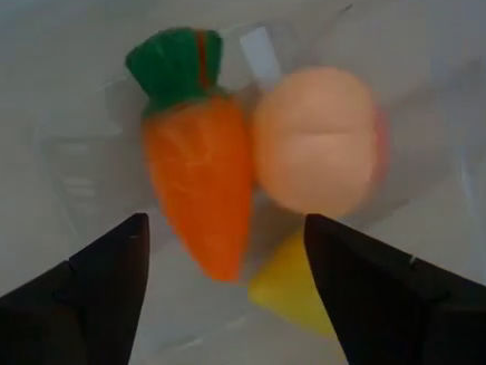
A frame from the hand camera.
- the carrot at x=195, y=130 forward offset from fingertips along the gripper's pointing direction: 1.6 cm
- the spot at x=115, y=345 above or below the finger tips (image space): below
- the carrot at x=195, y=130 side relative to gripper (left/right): left
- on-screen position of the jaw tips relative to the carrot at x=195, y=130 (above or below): below
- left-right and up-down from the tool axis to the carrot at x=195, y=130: 1.0 cm to the left and 2.8 cm up
